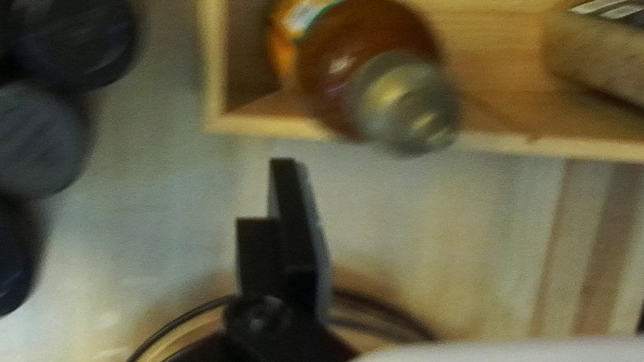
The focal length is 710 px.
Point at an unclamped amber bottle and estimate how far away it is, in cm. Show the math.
Pixel: (355, 54)
Edge pixels: (337, 133), (394, 0)
Apparent size = √((394 - 337)² + (133 - 0)²) = 145 px
Physical size ≈ 5.2 cm
Distance from the camera = focal length · physical size / apparent size = 710 · 5.2 / 145 = 25.5 cm
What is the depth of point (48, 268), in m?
0.41
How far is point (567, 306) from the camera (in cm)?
44.1
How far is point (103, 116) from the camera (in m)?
0.38
